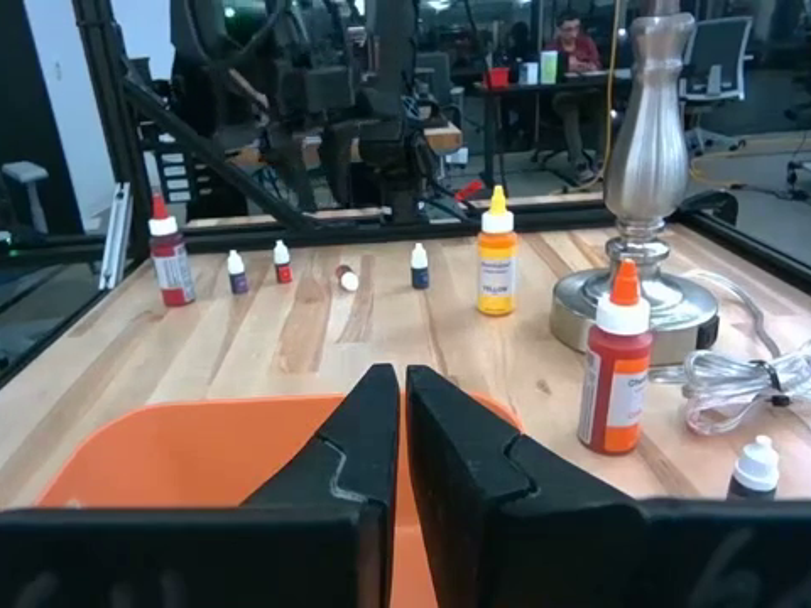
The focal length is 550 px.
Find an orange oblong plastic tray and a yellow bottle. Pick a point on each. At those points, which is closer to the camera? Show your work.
Orange oblong plastic tray: at (159, 461), depth ≈ 27.9 cm
Yellow bottle: at (497, 242), depth ≈ 49.2 cm
Comparison: 27.9 < 49.2
Closer: orange oblong plastic tray
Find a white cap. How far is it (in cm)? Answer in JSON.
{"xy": [756, 473], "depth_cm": 26.9}
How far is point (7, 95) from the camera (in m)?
2.248
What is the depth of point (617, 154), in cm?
41.6
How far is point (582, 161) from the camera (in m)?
3.600
